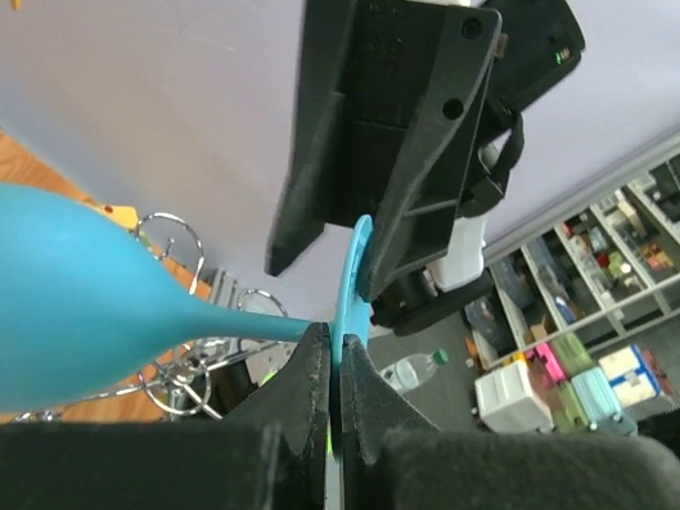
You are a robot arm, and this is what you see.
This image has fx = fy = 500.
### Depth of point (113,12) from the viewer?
0.705 m

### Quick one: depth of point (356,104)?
0.224 m

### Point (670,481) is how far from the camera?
0.032 m

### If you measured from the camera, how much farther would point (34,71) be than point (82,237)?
0.607 m

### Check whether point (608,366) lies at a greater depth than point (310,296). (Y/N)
Y

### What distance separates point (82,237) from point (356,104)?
0.128 m

